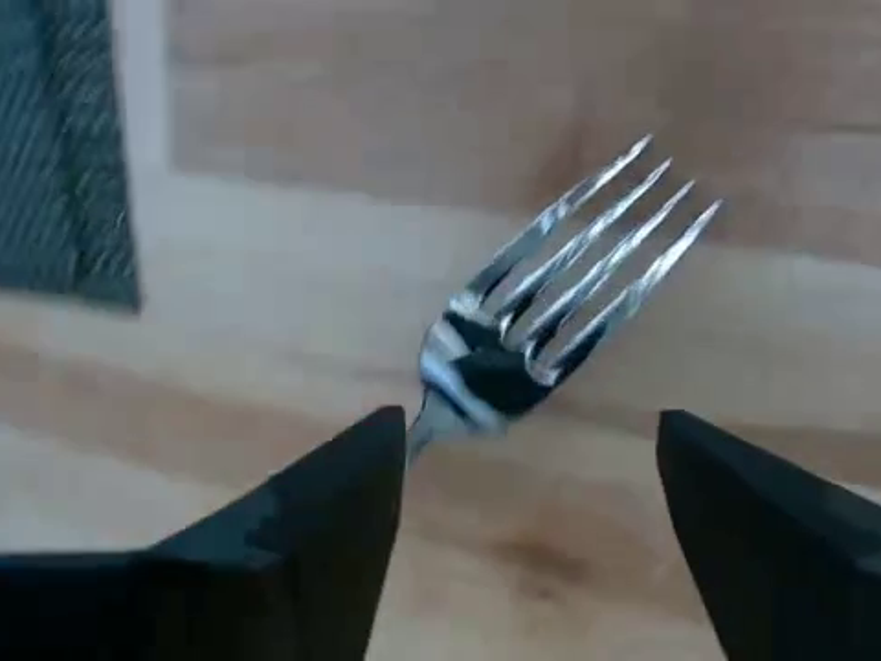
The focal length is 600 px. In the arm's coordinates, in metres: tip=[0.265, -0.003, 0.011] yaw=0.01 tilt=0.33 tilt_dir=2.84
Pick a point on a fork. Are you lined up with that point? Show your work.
Fork: at (560, 305)
Where the gripper would land: (560, 392)
Offset right in the image ≈ -0.001 m
Offset up in the image ≈ 0.019 m
Image right, in the arm's axes = (cos(yaw), sin(yaw)) = (cos(0.01), sin(0.01)) = (1.000, 0.010)
Image up, in the arm's axes = (-sin(yaw), cos(yaw)) = (-0.010, 1.000)
Move = offset right × image right + offset up × image up = -0.001 × (1.000, 0.010) + 0.019 × (-0.010, 1.000) = (-0.001, 0.019) m
New position = tip + move = (0.265, -0.003) + (-0.001, 0.019) = (0.264, 0.016) m
Distance to move = √((-0.001)² + 0.019²) = 0.019 m
Lined up (within 0.02 m)? 0.019 < 0.02, so yes
